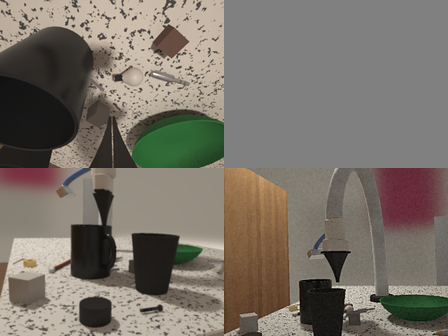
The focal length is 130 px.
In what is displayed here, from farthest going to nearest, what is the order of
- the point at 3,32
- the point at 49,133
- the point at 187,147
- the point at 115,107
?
1. the point at 187,147
2. the point at 115,107
3. the point at 3,32
4. the point at 49,133

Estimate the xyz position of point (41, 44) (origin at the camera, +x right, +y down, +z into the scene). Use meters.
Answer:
(-0.057, -0.032, 0.104)

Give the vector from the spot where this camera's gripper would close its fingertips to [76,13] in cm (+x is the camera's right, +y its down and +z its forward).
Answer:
(-4.0, -10.9, 3.6)

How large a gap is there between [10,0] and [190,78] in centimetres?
25.2

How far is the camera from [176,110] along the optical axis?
23.9 cm

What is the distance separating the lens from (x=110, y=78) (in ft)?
0.646

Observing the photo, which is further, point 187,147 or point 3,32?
point 187,147

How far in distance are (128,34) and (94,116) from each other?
132mm

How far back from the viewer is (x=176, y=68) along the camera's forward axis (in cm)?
18.7

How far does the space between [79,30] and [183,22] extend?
12.4cm

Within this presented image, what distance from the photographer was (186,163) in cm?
29.5

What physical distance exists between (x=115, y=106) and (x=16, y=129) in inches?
5.78

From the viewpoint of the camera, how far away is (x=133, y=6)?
0.141 m

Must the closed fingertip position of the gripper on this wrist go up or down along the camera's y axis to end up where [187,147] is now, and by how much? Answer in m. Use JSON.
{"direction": "down", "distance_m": 0.117}

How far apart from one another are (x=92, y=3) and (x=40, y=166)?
0.710ft

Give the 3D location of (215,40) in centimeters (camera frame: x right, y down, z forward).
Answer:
(13.2, -5.5, 16.3)

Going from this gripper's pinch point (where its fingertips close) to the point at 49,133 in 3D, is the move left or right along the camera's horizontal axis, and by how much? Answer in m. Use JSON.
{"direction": "left", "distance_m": 0.063}

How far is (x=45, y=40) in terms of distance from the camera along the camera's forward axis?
11.3cm

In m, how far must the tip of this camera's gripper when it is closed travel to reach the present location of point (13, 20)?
0.159

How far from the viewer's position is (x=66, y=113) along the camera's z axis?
0.479ft

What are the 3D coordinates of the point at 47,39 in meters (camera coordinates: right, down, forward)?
(-0.058, -0.040, 0.116)

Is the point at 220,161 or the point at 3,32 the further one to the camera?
the point at 220,161

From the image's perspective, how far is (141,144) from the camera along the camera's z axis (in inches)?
10.83

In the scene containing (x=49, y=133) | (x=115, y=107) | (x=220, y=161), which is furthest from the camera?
(x=220, y=161)

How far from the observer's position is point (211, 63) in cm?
18.2

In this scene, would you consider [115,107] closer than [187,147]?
Yes
